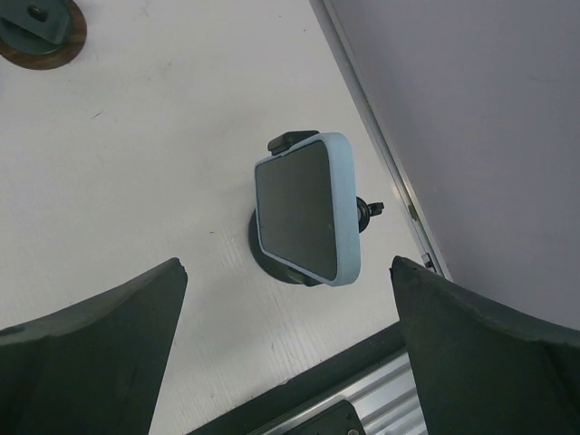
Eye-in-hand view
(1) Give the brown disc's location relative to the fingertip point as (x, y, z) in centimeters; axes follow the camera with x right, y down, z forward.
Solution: (-25.1, -18.7, 21.8)
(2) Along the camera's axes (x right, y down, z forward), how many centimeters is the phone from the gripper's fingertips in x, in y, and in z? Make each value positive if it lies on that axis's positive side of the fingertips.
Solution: (1.0, -2.1, 4.5)
